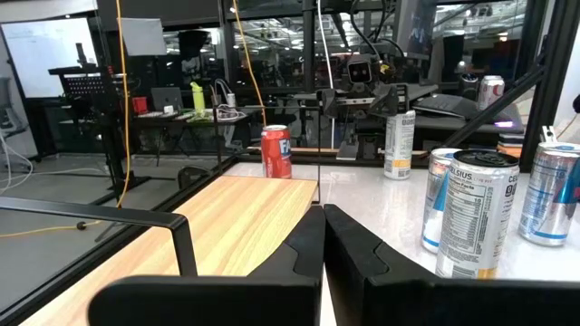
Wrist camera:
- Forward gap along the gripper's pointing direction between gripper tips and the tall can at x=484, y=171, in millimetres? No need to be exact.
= 142
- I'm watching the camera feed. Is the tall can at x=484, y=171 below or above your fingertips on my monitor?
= above
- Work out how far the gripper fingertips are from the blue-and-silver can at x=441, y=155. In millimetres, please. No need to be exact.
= 320
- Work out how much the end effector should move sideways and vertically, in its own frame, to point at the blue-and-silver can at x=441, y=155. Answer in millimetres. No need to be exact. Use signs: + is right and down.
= +179, +59
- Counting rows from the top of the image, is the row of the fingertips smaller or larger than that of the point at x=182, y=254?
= smaller
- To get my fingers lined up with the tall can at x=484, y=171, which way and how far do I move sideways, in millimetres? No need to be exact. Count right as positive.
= +158
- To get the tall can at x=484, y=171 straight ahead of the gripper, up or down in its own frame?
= down
